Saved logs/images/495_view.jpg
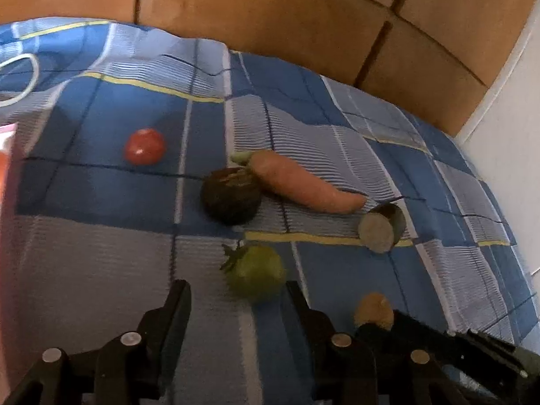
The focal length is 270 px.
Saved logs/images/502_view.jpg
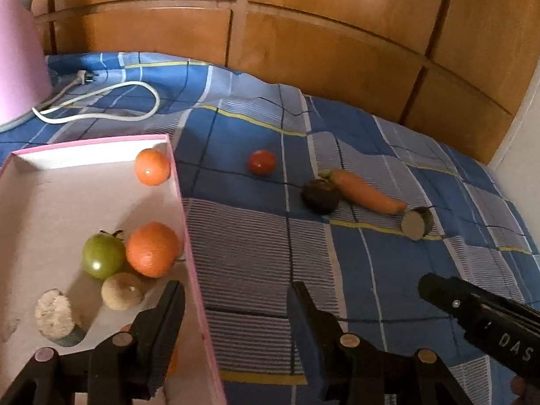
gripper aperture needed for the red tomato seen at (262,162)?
30 mm

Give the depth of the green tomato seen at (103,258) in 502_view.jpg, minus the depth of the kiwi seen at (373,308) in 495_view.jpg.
27 mm

